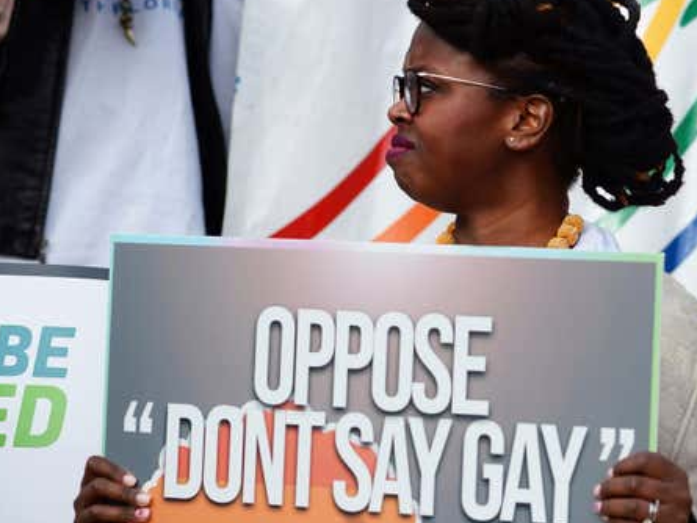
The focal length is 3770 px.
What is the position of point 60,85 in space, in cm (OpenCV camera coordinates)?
(-68, -41, 885)

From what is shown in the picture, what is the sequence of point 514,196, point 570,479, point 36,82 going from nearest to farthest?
point 570,479
point 514,196
point 36,82

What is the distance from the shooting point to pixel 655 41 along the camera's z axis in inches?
335

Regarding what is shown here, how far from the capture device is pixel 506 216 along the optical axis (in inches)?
231

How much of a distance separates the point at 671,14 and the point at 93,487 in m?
3.63

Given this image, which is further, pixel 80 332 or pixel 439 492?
pixel 80 332

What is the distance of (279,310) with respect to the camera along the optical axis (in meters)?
5.11

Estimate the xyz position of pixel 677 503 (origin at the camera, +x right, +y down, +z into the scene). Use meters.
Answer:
(0.43, 0.32, 4.95)

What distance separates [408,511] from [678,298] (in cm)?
77

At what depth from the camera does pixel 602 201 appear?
235 inches

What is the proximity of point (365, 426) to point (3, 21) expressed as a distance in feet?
11.7

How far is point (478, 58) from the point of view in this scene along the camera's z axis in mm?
5741

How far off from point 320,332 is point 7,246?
375cm

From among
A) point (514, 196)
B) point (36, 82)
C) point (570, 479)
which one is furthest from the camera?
point (36, 82)

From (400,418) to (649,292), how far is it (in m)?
0.37

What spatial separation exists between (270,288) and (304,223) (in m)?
3.75

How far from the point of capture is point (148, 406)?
513 cm

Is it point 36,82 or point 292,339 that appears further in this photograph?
point 36,82

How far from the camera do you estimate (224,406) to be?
201 inches

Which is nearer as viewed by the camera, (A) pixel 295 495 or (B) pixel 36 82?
(A) pixel 295 495

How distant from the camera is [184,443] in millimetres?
5114

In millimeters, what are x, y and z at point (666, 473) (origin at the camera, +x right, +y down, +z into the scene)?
(418, 279, 4955)

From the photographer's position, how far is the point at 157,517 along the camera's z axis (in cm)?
511
